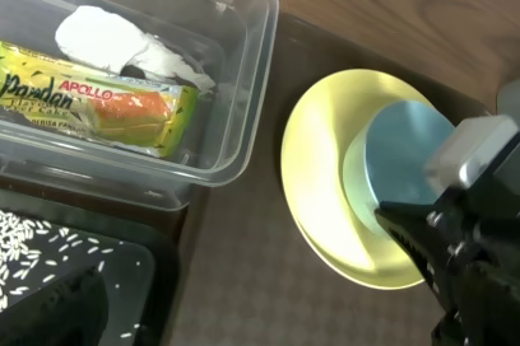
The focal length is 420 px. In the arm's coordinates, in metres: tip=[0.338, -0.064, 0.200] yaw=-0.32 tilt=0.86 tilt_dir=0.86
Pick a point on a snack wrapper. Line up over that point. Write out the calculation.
Snack wrapper: at (93, 104)
Going straight down, the gripper lands at: (152, 277)
Error right in the picture ≈ -0.051 m
Error up in the picture ≈ 0.107 m
Picture right, in the arm's axes = (cos(yaw), sin(yaw)) = (cos(-0.32), sin(-0.32)) = (0.949, -0.315)
Picture up, in the arm's axes = (-sin(yaw), cos(yaw)) = (0.315, 0.949)
Move = error right × picture right + error up × picture up = -0.051 × (0.949, -0.315) + 0.107 × (0.315, 0.949) = (-0.015, 0.118) m
Target = tip + move = (0.338, -0.064) + (-0.015, 0.118) = (0.323, 0.054) m
Distance to move = √((-0.015)² + 0.118²) = 0.119 m
Lined up already (within 0.02 m)? 0.119 ≥ 0.02, so no
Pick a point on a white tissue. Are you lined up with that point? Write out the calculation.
White tissue: at (102, 42)
Going straight down, the gripper lands at: (152, 277)
Error right in the picture ≈ -0.052 m
Error up in the picture ≈ 0.145 m
Picture right, in the arm's axes = (cos(yaw), sin(yaw)) = (cos(-0.32), sin(-0.32)) = (0.949, -0.315)
Picture up, in the arm's axes = (-sin(yaw), cos(yaw)) = (0.315, 0.949)
Move = error right × picture right + error up × picture up = -0.052 × (0.949, -0.315) + 0.145 × (0.315, 0.949) = (-0.004, 0.154) m
Target = tip + move = (0.338, -0.064) + (-0.004, 0.154) = (0.334, 0.090) m
Distance to move = √((-0.004)² + 0.154²) = 0.154 m
Lined up (within 0.02 m)? 0.154 ≥ 0.02, so no
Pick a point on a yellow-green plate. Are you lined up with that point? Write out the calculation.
Yellow-green plate: at (348, 96)
Going straight down, the gripper lands at: (152, 277)
Error right in the picture ≈ 0.150 m
Error up in the picture ≈ 0.154 m
Picture right, in the arm's axes = (cos(yaw), sin(yaw)) = (cos(-0.32), sin(-0.32)) = (0.949, -0.315)
Picture up, in the arm's axes = (-sin(yaw), cos(yaw)) = (0.315, 0.949)
Move = error right × picture right + error up × picture up = 0.150 × (0.949, -0.315) + 0.154 × (0.315, 0.949) = (0.191, 0.099) m
Target = tip + move = (0.338, -0.064) + (0.191, 0.099) = (0.529, 0.035) m
Distance to move = √(0.191² + 0.099²) = 0.215 m
Lined up (within 0.02 m)? 0.215 ≥ 0.02, so no
